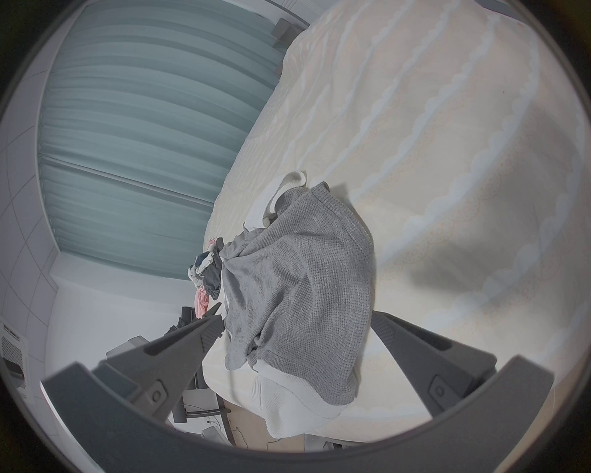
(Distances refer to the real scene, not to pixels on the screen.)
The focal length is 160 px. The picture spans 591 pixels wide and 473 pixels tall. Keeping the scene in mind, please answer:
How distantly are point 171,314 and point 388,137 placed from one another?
3.174 meters

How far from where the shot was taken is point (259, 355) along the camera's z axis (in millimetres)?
250

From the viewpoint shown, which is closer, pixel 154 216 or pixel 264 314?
pixel 264 314

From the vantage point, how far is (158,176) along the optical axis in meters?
1.152

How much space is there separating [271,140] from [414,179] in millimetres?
504

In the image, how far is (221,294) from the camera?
61.1 cm

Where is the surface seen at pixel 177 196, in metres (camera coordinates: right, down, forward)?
(-1.175, -0.410, 1.353)

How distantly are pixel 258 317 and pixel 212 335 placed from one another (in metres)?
0.229

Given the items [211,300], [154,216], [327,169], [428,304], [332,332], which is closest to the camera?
[428,304]

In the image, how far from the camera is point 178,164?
3.846ft

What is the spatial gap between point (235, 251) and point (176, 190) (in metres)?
1.418

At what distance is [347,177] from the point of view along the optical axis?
0.199 metres

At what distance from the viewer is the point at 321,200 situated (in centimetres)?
19.5

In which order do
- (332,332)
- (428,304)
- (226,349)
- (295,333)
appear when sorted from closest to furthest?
(428,304) < (332,332) < (295,333) < (226,349)

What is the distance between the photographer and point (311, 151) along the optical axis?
27.5 cm

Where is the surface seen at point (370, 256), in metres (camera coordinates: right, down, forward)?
(0.079, 0.020, 0.155)

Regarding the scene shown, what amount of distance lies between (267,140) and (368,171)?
1.686 feet

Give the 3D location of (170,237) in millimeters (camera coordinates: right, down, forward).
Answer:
(-1557, 2, 1684)

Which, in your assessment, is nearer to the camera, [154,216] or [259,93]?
[259,93]

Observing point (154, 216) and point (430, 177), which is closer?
point (430, 177)

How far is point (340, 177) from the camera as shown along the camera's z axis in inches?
8.27

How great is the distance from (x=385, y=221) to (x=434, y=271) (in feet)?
0.221

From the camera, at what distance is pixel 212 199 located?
5.061 feet
